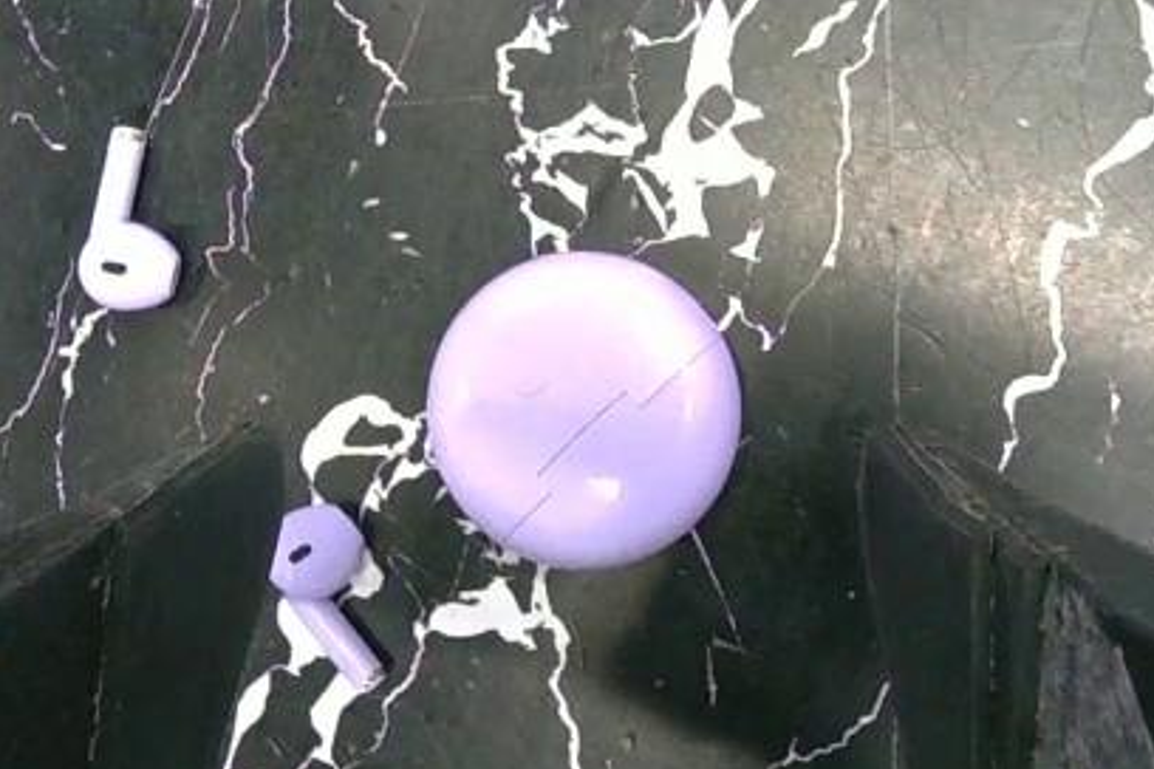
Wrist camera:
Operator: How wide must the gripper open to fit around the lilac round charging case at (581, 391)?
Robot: 48 mm.
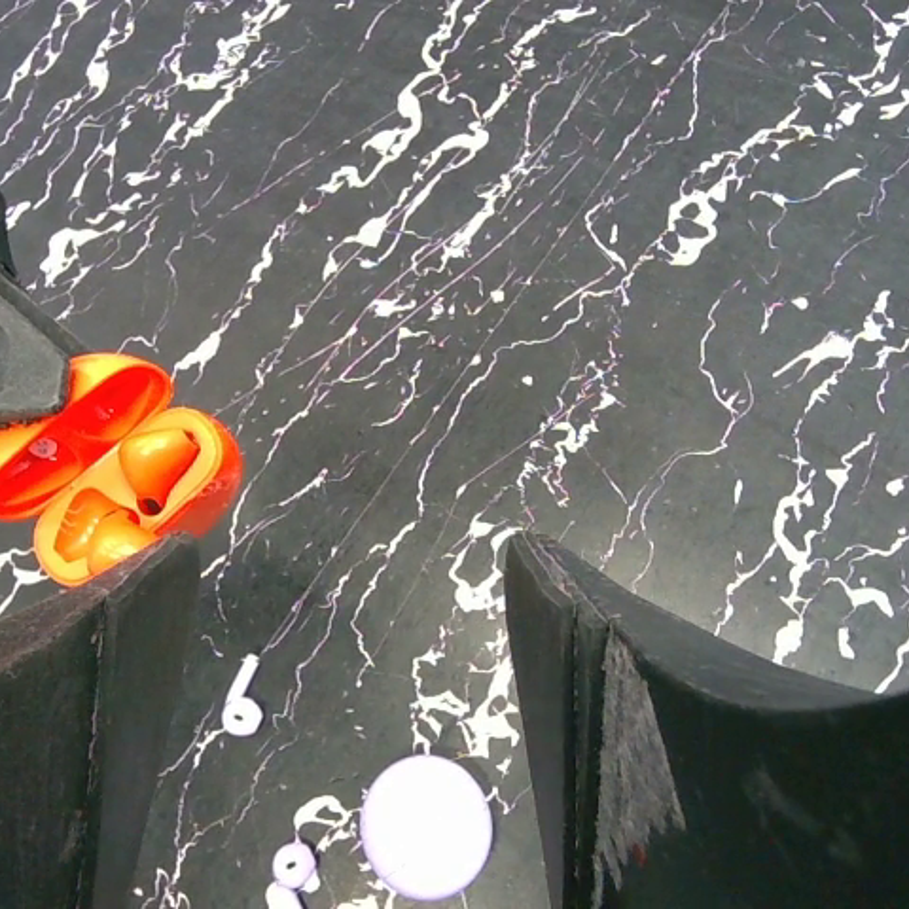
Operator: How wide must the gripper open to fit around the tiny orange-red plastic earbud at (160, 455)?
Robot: 14 mm.
